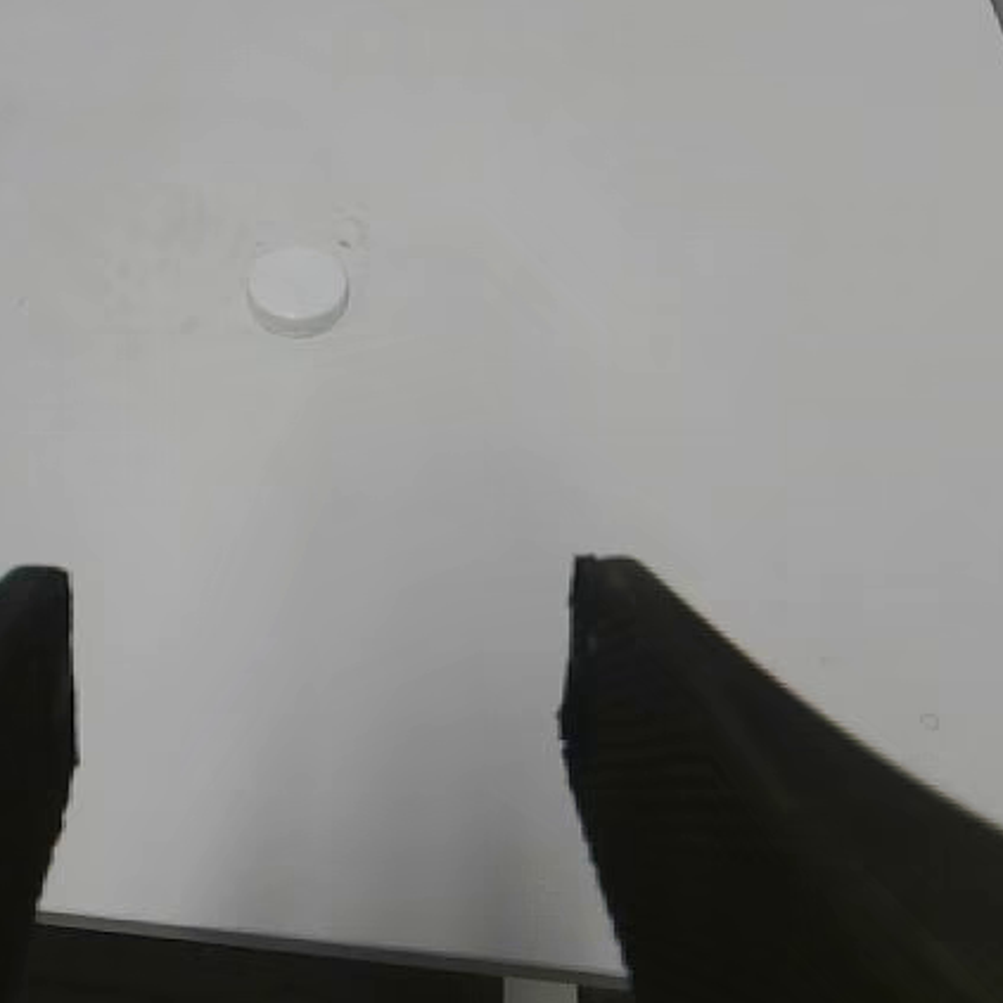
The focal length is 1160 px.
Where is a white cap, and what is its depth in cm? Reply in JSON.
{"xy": [297, 288], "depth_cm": 42.8}
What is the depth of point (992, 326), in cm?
43.1
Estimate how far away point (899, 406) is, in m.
0.408
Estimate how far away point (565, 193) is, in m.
0.466
